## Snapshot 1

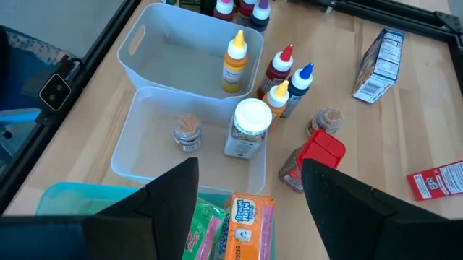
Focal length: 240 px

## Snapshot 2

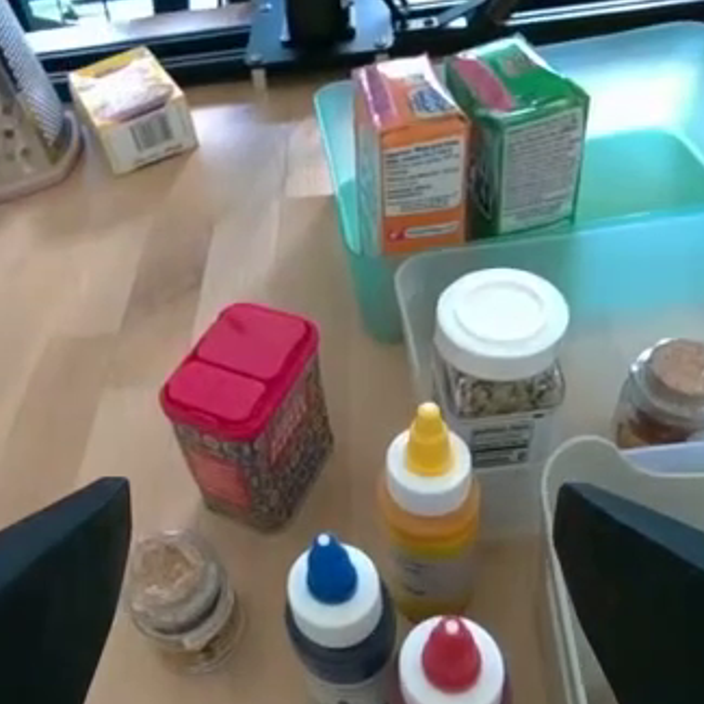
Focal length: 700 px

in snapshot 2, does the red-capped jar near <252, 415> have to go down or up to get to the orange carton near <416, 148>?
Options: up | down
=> up
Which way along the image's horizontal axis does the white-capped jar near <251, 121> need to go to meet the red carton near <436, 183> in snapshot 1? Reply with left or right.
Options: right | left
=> right
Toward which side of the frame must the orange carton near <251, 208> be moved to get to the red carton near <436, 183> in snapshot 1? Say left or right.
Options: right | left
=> right
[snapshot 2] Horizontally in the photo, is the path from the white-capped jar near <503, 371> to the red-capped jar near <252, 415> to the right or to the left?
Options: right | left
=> left
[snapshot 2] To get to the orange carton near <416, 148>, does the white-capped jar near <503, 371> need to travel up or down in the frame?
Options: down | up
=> up
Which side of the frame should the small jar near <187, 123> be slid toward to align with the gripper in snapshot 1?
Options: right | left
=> right
